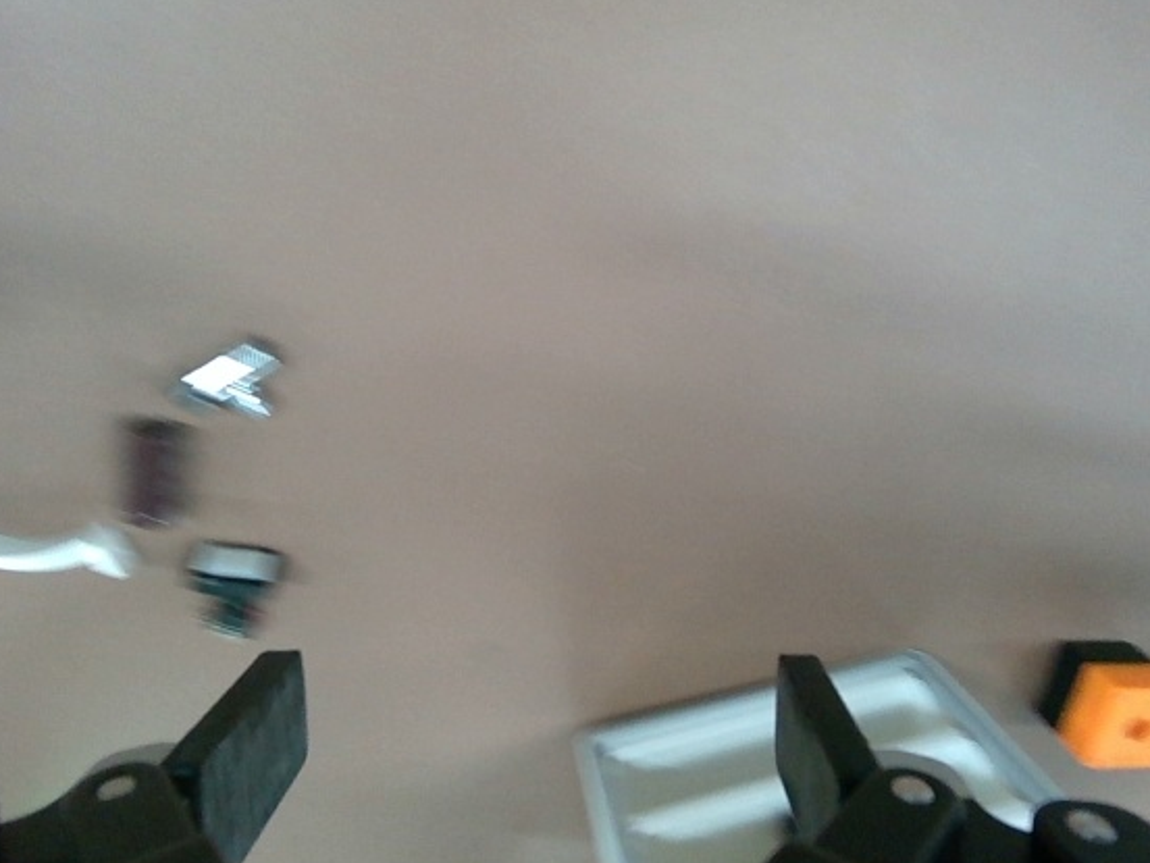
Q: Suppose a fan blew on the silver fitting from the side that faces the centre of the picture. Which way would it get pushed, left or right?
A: Left.
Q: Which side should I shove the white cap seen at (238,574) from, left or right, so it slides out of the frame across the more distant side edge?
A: Left.
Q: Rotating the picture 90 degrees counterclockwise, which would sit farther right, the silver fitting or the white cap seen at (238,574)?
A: The white cap.
